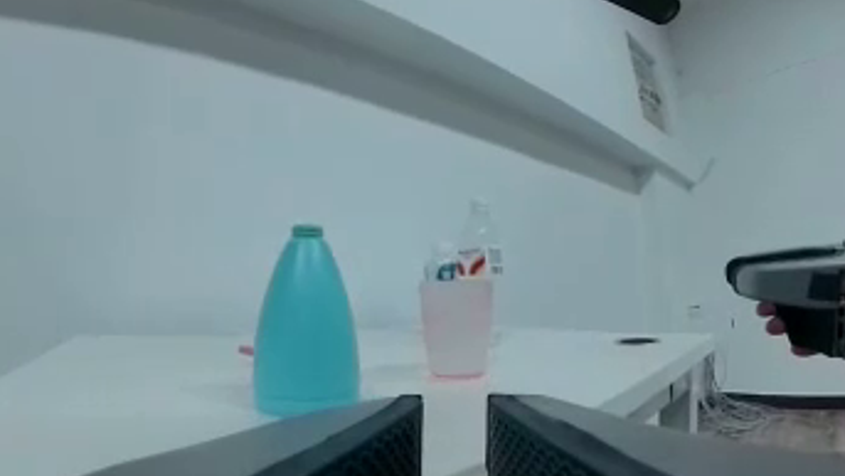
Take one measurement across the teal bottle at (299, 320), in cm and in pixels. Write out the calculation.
True span ≈ 7.1 cm
Opposite edges: (256, 323), (352, 318)
Span in pixels = sqrt((352 - 256)^2 + (323 - 318)^2) = 96 px
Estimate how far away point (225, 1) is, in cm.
70.7
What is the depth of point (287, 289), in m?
0.25
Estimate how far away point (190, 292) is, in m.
0.60
